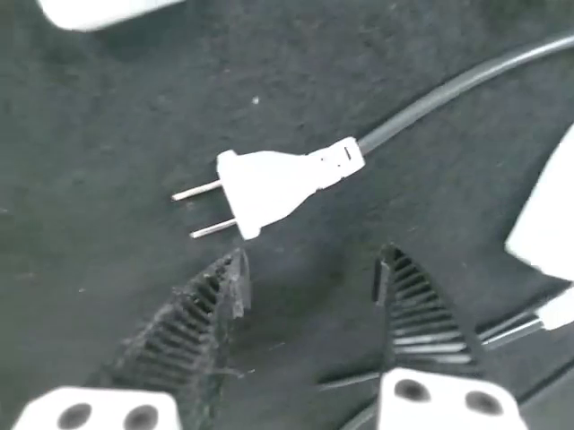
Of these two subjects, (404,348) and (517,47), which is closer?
(404,348)

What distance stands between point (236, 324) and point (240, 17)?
100 mm

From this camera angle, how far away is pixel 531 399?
0.647 feet

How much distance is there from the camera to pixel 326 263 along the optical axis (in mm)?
142

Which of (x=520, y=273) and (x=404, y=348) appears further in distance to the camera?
(x=520, y=273)

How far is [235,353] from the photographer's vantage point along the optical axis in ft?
0.498

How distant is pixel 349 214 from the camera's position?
5.29 inches

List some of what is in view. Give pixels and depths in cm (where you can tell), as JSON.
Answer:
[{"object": "white plug", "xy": [279, 188], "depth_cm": 12.3}, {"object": "thin cable", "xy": [350, 381]}]

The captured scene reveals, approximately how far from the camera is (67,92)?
10.4 cm

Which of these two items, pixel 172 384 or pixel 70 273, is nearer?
pixel 172 384

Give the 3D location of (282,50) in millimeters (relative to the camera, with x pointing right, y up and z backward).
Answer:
(0, 43, -109)

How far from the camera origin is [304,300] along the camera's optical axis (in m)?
0.147

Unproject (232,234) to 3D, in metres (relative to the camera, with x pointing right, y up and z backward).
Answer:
(-0.016, -0.008, -0.130)

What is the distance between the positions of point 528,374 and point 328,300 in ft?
0.370

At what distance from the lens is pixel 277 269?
0.456 ft

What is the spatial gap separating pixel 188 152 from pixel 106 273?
0.047 metres

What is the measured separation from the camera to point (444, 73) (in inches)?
4.69

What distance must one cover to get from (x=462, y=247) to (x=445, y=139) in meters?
0.044
